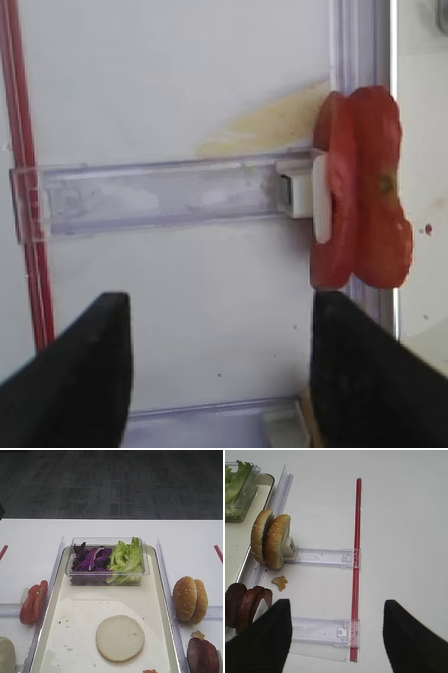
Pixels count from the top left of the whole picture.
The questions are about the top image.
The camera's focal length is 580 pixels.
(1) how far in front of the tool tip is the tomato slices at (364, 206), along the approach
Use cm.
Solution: Around 13.3 centimetres to go.
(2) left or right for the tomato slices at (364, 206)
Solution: Right, I think.
